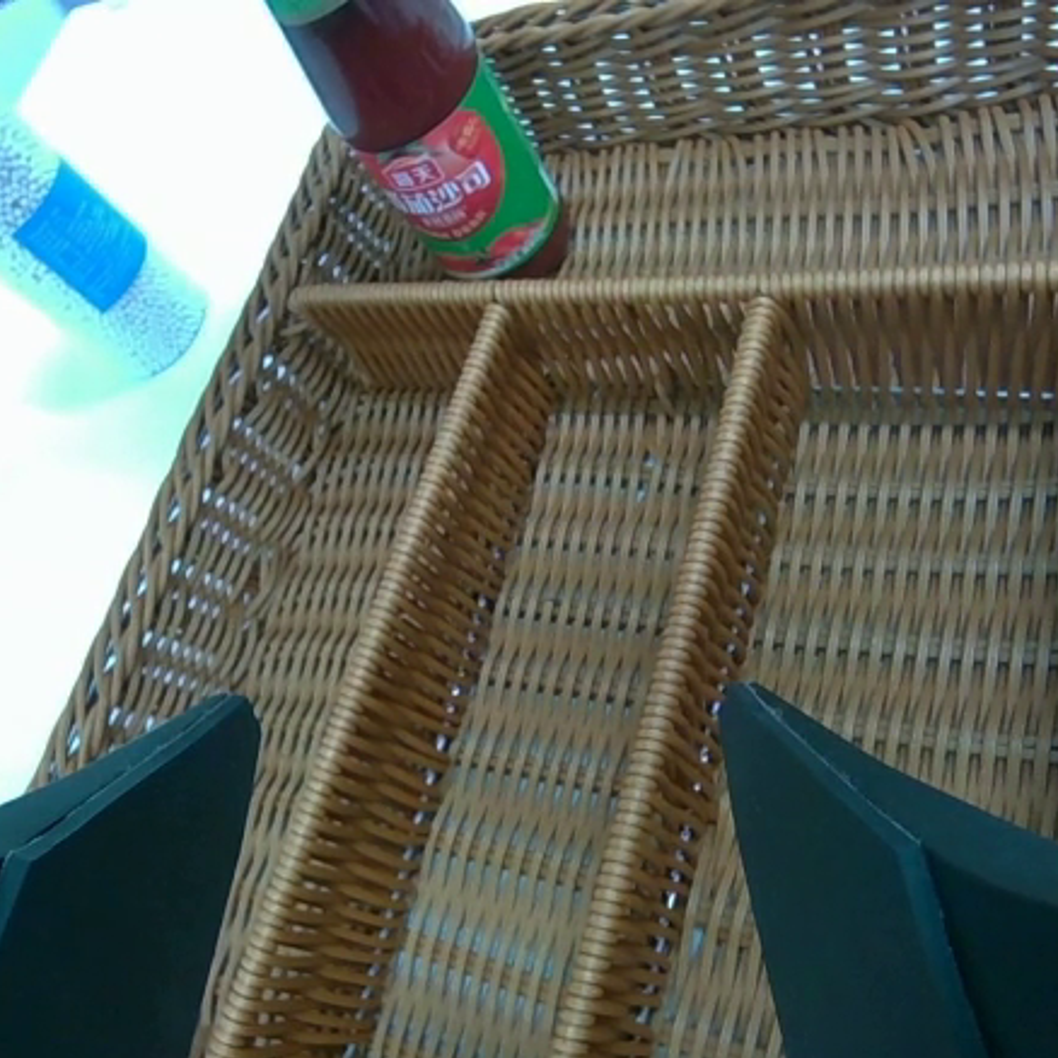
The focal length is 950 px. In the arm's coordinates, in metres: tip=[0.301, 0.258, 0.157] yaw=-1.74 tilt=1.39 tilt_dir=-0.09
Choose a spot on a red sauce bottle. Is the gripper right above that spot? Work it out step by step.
Red sauce bottle: at (399, 73)
Where the gripper would land: (643, 825)
Error right in the image ≈ -0.037 m
Error up in the image ≈ 0.211 m
Image right, in the arm's axes = (cos(yaw), sin(yaw)) = (cos(-1.74), sin(-1.74)) = (-0.168, -0.986)
Image up, in the arm's axes = (-sin(yaw), cos(yaw)) = (0.986, -0.168)
Move = error right × image right + error up × image up = -0.037 × (-0.168, -0.986) + 0.211 × (0.986, -0.168) = (0.214, 0.001) m
Target = tip + move = (0.301, 0.258) + (0.214, 0.001) = (0.515, 0.259) m
Length of the move = √(0.214² + 0.001²) = 0.214 m
Lined up (within 0.02 m)? 0.214 ≥ 0.02, so no
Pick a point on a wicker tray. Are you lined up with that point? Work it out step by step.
Wicker tray: at (849, 428)
Where the gripper would land: (643, 825)
Error right in the image ≈ 0.059 m
Error up in the image ≈ 0.123 m
Image right, in the arm's axes = (cos(yaw), sin(yaw)) = (cos(-1.74), sin(-1.74)) = (-0.168, -0.986)
Image up, in the arm's axes = (-sin(yaw), cos(yaw)) = (0.986, -0.168)
Move = error right × image right + error up × image up = 0.059 × (-0.168, -0.986) + 0.123 × (0.986, -0.168) = (0.111, -0.079) m
Target = tip + move = (0.301, 0.258) + (0.111, -0.079) = (0.412, 0.179) m
Length of the move = √(0.111² + (-0.079)²) = 0.136 m
Lined up (within 0.02 m)? 0.136 ≥ 0.02, so no
